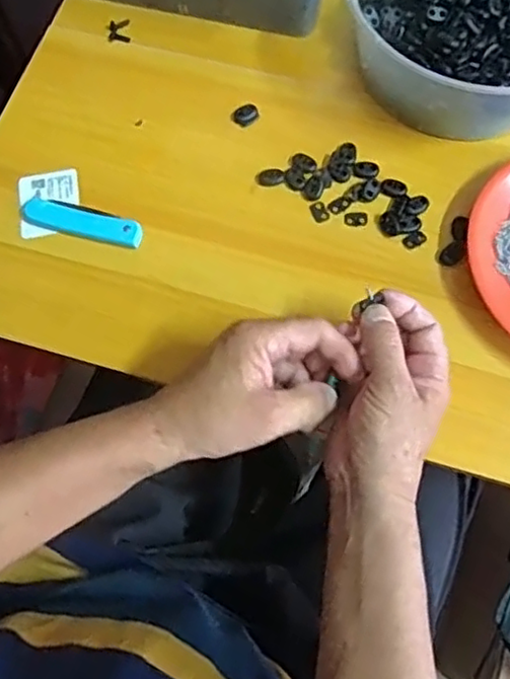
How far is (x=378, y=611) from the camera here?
38.3 cm

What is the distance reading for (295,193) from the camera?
53.7 cm

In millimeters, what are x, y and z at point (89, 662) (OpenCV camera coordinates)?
(-87, 168, 365)

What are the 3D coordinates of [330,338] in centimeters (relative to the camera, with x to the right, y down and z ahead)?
(4.8, -0.1, 41.5)

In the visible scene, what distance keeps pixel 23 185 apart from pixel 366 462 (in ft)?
1.20

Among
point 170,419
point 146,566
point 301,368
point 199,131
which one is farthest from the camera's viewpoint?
point 199,131

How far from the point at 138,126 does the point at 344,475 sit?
13.92 inches

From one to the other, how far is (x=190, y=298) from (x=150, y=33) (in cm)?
27.6

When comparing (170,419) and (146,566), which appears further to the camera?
(146,566)

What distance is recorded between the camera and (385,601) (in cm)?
38.3

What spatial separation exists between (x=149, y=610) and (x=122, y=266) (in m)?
0.25

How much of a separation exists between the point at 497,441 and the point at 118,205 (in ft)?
1.17

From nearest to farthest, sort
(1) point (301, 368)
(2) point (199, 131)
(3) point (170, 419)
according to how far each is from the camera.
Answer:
1. (3) point (170, 419)
2. (1) point (301, 368)
3. (2) point (199, 131)

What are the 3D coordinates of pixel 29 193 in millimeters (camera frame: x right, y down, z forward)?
(-192, -126, 548)

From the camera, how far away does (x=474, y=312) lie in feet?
1.66

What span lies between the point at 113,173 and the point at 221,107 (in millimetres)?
114

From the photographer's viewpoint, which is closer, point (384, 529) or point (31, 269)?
point (384, 529)

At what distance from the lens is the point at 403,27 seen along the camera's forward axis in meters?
0.54

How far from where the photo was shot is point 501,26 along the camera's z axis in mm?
523

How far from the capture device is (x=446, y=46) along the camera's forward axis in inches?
20.32

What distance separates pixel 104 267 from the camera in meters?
0.53

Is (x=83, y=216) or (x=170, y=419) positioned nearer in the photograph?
(x=170, y=419)

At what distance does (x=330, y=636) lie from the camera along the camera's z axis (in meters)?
0.40
